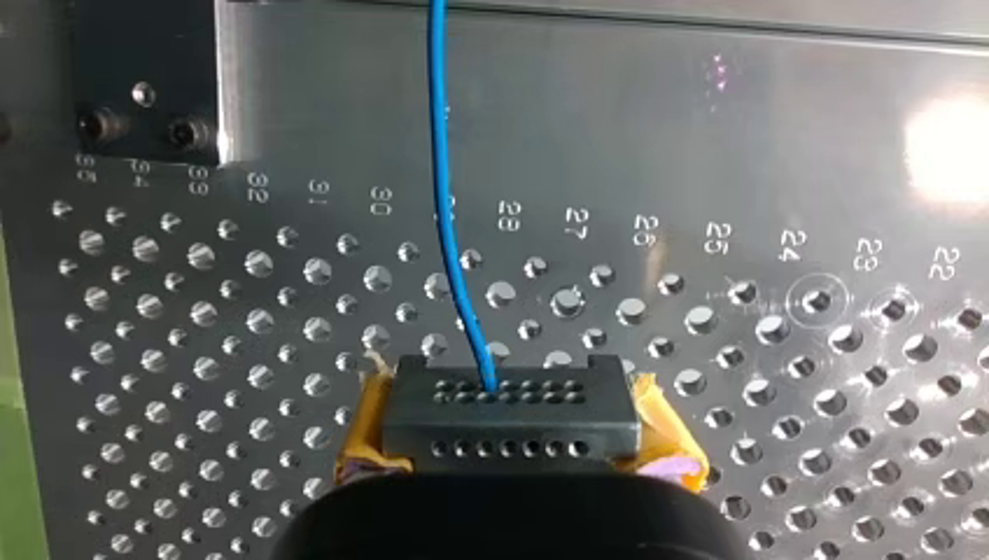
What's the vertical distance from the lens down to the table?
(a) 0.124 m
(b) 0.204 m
(b)
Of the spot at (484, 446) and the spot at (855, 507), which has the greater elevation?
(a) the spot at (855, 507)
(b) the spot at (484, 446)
(b)
